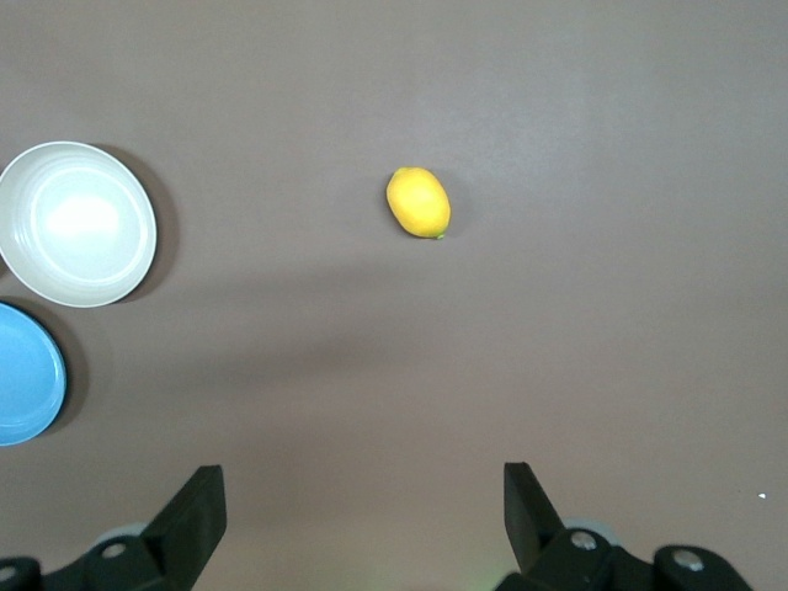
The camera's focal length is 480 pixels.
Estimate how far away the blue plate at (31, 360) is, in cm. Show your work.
Real size ≈ 15.2 cm
Opposite edges: (33, 319), (33, 437)
Size in the image = 437 − 319 = 118 px
Depth = focal length × real size / size in the image = 480 × 15.2 / 118 = 61.8 cm
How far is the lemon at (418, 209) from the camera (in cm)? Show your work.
Real size ≈ 7.6 cm
Opposite edges: (418, 168), (418, 237)
Size in the image = 237 − 168 = 69 px
Depth = focal length × real size / size in the image = 480 × 7.6 / 69 = 52.9 cm
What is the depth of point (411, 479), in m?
0.625
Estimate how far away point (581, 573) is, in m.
0.094
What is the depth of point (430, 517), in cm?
63.3
